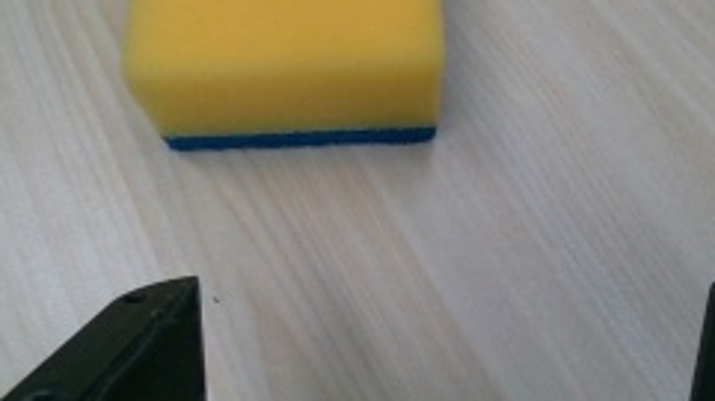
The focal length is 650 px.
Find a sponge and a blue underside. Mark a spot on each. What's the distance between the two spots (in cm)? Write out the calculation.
Sponge: pixel (283, 49), depth: about 13.8 cm
Blue underside: pixel (393, 138), depth: about 16.5 cm
Gap in the image plane: about 2.8 cm
Depth gap = 16.5 - 13.8 = 2.7 cm
Distance = sqrt(gap in the image plane^2 + depth gap^2) = sqrt(2.8^2 + 2.7^2) = 3.9 cm
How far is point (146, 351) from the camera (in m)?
0.077
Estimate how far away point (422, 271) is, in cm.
15.9
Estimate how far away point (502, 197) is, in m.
0.164
